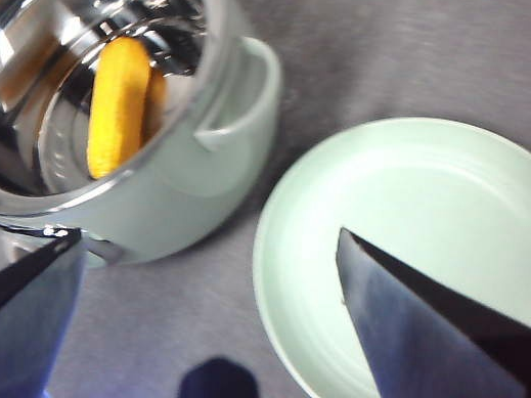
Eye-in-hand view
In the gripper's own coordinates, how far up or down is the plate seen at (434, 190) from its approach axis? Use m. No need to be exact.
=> down: 0.07
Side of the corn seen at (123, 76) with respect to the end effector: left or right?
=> left
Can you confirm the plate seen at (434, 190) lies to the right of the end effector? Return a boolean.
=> True
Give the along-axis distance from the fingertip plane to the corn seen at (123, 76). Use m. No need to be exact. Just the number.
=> 0.25
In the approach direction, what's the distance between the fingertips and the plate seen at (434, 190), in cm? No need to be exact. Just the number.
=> 17
